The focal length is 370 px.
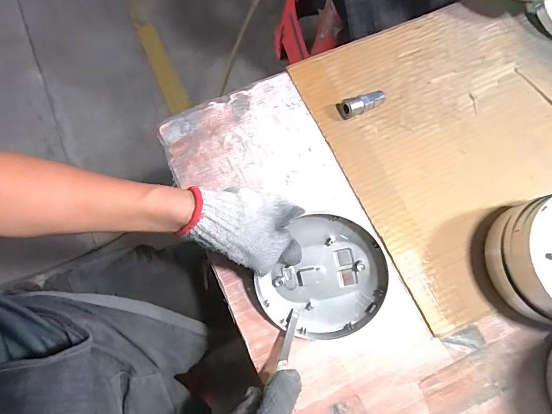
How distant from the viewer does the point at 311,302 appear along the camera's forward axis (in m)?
0.409

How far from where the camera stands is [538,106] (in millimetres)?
487

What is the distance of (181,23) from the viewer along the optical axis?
1.238 m

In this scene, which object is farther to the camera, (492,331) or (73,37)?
(73,37)

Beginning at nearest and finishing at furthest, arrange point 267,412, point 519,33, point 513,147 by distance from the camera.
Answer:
point 267,412, point 513,147, point 519,33

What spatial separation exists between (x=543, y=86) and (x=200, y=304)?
539mm

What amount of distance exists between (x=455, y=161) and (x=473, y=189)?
0.131ft

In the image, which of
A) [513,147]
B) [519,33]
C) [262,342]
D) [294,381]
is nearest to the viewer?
[294,381]

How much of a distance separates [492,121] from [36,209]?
0.526m

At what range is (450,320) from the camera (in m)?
0.416

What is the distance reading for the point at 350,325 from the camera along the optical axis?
0.404 metres

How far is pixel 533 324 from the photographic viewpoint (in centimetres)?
42.5

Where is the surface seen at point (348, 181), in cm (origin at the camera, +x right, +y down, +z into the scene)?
(8.9, -3.1, 45.8)

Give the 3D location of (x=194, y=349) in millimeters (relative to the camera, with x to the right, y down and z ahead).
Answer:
(-119, 205, 532)

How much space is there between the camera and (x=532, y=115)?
0.483 meters

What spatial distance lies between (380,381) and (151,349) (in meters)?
0.286

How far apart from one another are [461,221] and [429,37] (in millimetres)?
255

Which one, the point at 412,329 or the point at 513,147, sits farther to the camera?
the point at 513,147

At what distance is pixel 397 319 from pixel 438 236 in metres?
0.109

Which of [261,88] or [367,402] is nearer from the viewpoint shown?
[367,402]

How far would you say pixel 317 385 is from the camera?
398 millimetres

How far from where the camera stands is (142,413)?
421 mm

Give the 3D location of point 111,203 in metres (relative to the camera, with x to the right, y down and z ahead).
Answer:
(-0.154, -0.003, 0.342)
